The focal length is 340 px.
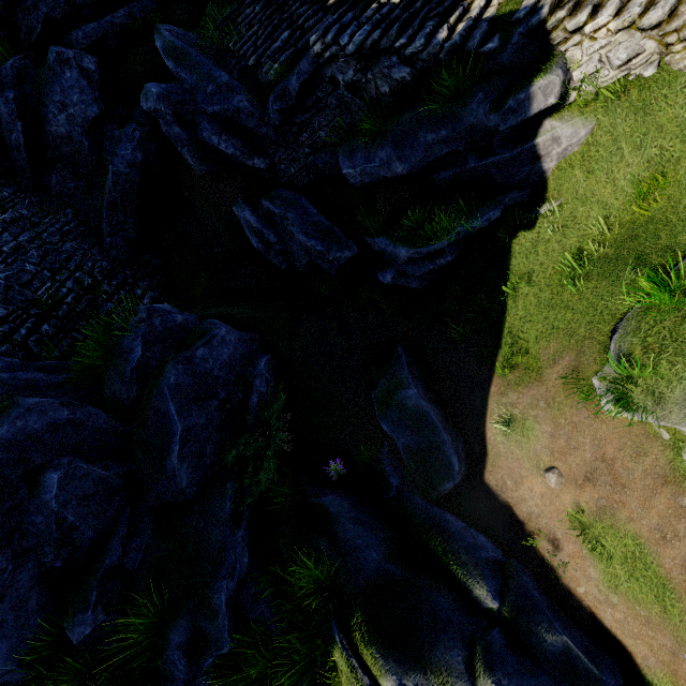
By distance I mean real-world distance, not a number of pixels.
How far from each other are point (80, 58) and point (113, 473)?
544 inches

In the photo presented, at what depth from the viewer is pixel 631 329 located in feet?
16.2

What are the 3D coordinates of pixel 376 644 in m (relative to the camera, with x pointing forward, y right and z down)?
(4.92, 0.48, 4.33)

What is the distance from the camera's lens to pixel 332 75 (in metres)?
8.03

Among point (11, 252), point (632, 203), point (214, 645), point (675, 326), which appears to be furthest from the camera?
point (11, 252)

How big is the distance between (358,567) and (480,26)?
9.99m

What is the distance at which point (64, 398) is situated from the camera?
8.14 meters

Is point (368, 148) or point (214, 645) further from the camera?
point (368, 148)

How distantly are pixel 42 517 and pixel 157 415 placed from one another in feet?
7.36

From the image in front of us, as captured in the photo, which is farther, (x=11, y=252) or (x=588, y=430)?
(x=11, y=252)

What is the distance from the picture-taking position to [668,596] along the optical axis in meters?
4.50

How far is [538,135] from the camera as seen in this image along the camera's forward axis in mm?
6504

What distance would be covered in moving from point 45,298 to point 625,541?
1473cm

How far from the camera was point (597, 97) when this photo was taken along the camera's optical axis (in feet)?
19.3

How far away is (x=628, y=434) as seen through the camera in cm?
485

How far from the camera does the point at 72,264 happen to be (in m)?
11.4

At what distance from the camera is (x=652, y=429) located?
4.36 metres

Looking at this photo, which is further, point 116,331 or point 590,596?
point 116,331

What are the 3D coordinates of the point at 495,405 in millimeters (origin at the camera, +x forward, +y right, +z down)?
(7070, 3148, 1293)

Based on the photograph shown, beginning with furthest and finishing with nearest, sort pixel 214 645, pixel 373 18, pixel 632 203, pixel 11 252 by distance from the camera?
pixel 11 252 → pixel 373 18 → pixel 632 203 → pixel 214 645

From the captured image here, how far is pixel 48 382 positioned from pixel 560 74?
1224 centimetres

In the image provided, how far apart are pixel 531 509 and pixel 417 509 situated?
6.91 ft

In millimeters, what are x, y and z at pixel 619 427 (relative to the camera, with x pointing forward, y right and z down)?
(4977, 4005, 1221)
